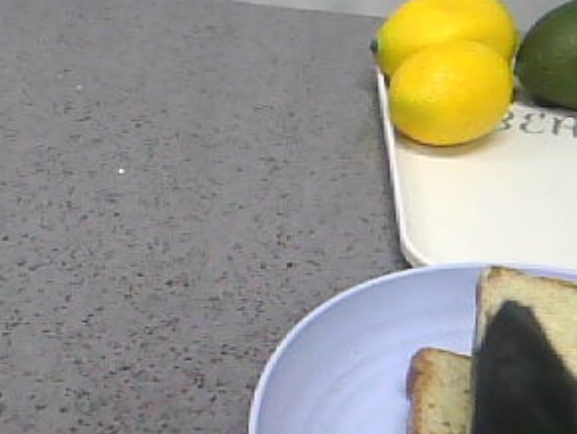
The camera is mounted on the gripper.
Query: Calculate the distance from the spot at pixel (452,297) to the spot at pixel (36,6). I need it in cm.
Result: 41.5
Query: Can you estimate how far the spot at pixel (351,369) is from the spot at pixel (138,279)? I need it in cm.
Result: 10.9
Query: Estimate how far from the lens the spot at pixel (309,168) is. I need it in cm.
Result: 51.8
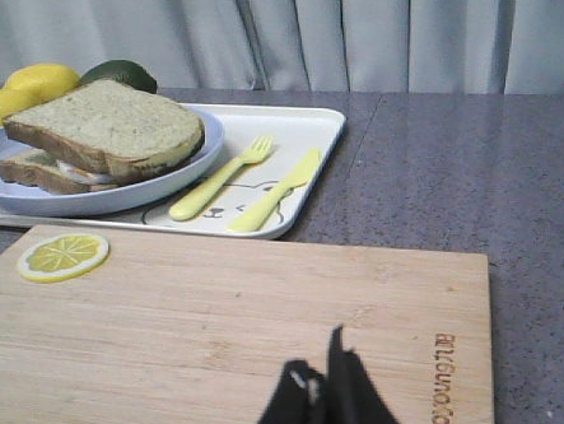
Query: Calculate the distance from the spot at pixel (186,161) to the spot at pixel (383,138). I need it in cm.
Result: 20.3
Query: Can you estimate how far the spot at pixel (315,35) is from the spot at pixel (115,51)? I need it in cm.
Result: 26.4
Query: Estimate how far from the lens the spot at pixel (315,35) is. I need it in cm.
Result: 74.2
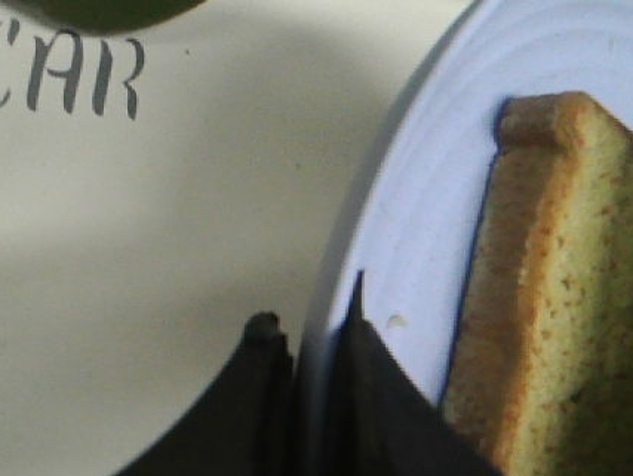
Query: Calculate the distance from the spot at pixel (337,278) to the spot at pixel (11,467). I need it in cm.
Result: 13.3
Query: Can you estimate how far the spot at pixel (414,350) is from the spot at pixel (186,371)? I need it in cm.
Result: 9.9
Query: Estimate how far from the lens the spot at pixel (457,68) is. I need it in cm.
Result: 15.5
